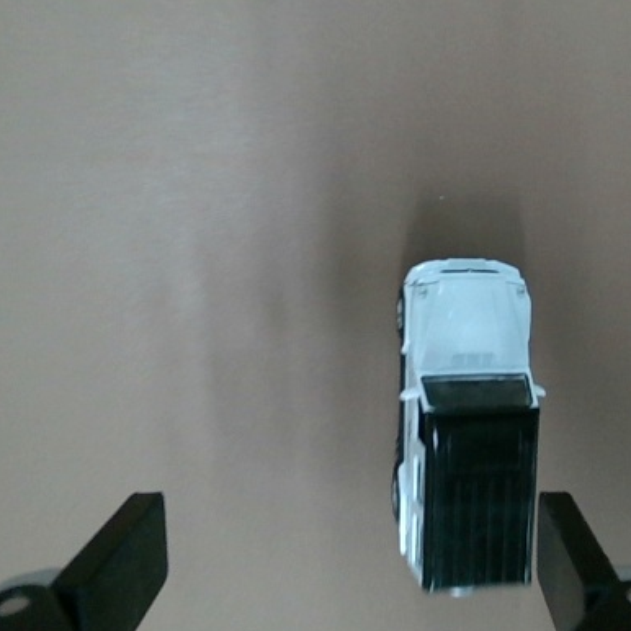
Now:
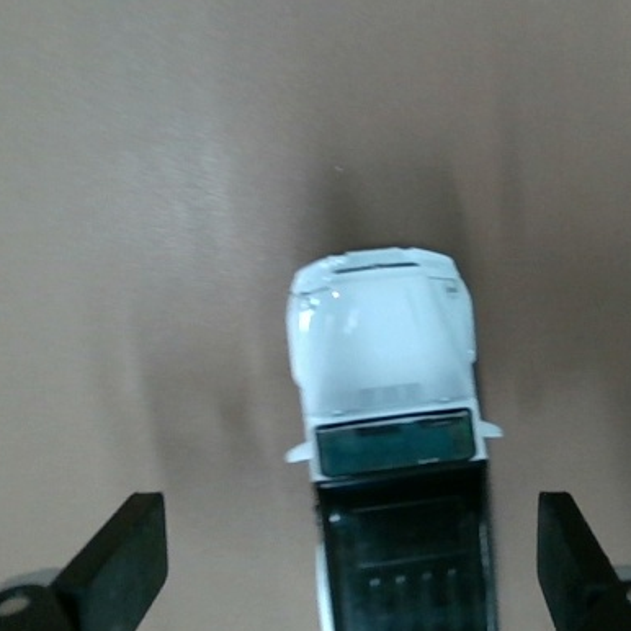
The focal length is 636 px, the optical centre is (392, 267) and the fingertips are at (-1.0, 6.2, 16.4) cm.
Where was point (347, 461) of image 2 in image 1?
[444, 401]
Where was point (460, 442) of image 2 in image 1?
[520, 395]
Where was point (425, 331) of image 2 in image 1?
[501, 318]
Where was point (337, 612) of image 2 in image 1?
[428, 499]
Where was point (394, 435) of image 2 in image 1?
[475, 387]
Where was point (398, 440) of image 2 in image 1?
[477, 390]
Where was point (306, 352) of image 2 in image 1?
[417, 324]
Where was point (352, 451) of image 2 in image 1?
[447, 395]
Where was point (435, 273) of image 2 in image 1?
[510, 279]
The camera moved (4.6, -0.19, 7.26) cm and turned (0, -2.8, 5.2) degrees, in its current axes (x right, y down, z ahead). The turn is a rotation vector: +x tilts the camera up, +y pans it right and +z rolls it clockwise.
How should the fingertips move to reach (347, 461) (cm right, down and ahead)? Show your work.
Same point in image 1: (444, 401)
Lens distortion: small
Without the rotation = (444, 401) rotated by (0, 2.8, -5.2) degrees = (487, 395)
Disparity in x = 487 − 347 = 140 px
Pixels from centre = 487 − 392 = 95 px
Depth = (focal length × move right − pixels from centre × move ahead) / disparity = (636 × 4.6 − 95 × 7.26) / 140 = (2925.6 − 689.7) / 140 = 2235.9 / 140 = 16.0 cm
Right of the camera = (x − centre x) × depth / focal length = (347 − 392) × 16.0 / 636 = -1.1 cm
Down from the camera = (y − centre y) × depth / focal length = (461 − 267) × 16.0 / 636 = 4.9 cm
Offset = (right, down, depth) − fingertips = (-1.1, 4.9, 16.0) − (-1.0, 6.2, 16.4) = (-0.1, -1.3, -0.4) cm
Between the fingers? maybe
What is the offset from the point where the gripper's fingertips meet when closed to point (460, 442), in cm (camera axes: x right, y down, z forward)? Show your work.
Same point in image 1: (520, 395)
Lens distortion: small
Without the rotation = (520, 395) rotated by (0, 2.8, -5.2) degrees = (564, 383)
Disparity in x = 564 − 460 = 104 px
Pixels from centre = 564 − 392 = 172 px
Depth = (focal length × move right − pixels from centre × move ahead) / disparity = (636 × 4.6 − 172 × 7.26) / 104 = (2925.6 − 1248.72) / 104 = 1676.88 / 104 = 16.1 cm
Right of the camera = (x − centre x) × depth / focal length = (460 − 392) × 16.1 / 636 = 1.7 cm
Down from the camera = (y − centre y) × depth / focal length = (442 − 267) × 16.1 / 636 = 4.4 cm
Offset = (right, down, depth) − fingertips = (1.7, 4.4, 16.1) − (-1.0, 6.2, 16.4) = (2.7, -1.8, -0.3) cm
Between the fingers? maybe
